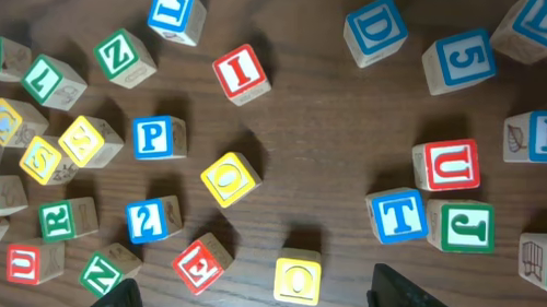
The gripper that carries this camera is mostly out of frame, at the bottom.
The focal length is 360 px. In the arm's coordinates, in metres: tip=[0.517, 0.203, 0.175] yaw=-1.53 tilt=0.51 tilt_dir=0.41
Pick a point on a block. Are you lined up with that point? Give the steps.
Block: pixel (542, 20)
Going straight down, the gripper lands at: (293, 229)
Gap right in the image ≈ 0.148 m
Gap up in the image ≈ 0.131 m
Image right, in the arm's axes = (cos(yaw), sin(yaw)) = (cos(-1.53), sin(-1.53)) = (0.041, -0.999)
Image up, in the arm's axes = (-sin(yaw), cos(yaw)) = (0.999, 0.041)
Move = gap right × image right + gap up × image up = 0.148 × (0.041, -0.999) + 0.131 × (0.999, 0.041) = (0.137, -0.142) m
New position = tip + move = (0.517, 0.203) + (0.137, -0.142) = (0.654, 0.061) m
Length of the move = √(0.137² + (-0.142)²) = 0.197 m
Lined up (within 0.02 m)? 0.197 ≥ 0.02, so no
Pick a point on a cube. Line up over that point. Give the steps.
Cube: pixel (457, 59)
Going straight down, the gripper lands at: (293, 229)
Gap right in the image ≈ 0.104 m
Gap up in the image ≈ 0.111 m
Image right, in the arm's axes = (cos(yaw), sin(yaw)) = (cos(-1.53), sin(-1.53)) = (0.041, -0.999)
Image up, in the arm's axes = (-sin(yaw), cos(yaw)) = (0.999, 0.041)
Move = gap right × image right + gap up × image up = 0.104 × (0.041, -0.999) + 0.111 × (0.999, 0.041) = (0.115, -0.099) m
New position = tip + move = (0.517, 0.203) + (0.115, -0.099) = (0.632, 0.104) m
Length of the move = √(0.115² + (-0.099)²) = 0.152 m
Lined up before moving (within 0.02 m)? 0.152 ≥ 0.02, so no
